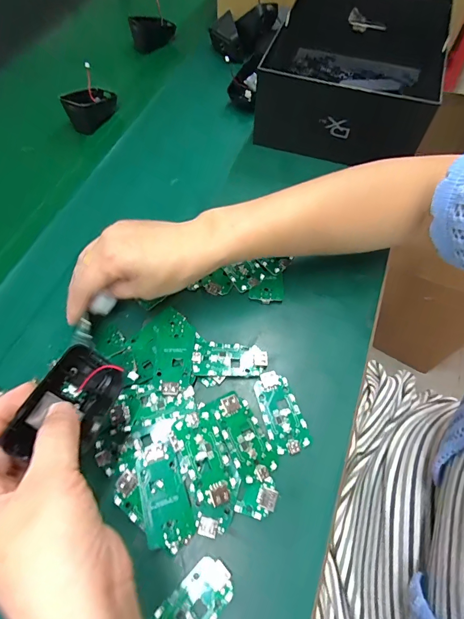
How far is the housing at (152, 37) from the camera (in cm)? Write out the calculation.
Endpoints: (129, 28), (176, 28)
Actual size ≈ 7.4 cm
Size in pixels = 176 - 129 = 47 px
Focal length ≈ 350 px
Distance = focal length × actual size / size in pixels = 350 × 7.4 / 47 = 55.1 cm
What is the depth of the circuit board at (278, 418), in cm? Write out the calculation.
Endpoints: (262, 373), (298, 453)
Actual size ≈ 7.1 cm
Size in pixels = √((298 - 262)² + (453 - 373)²) = 88 px
Distance = focal length × actual size / size in pixels = 350 × 7.1 / 88 = 28.2 cm
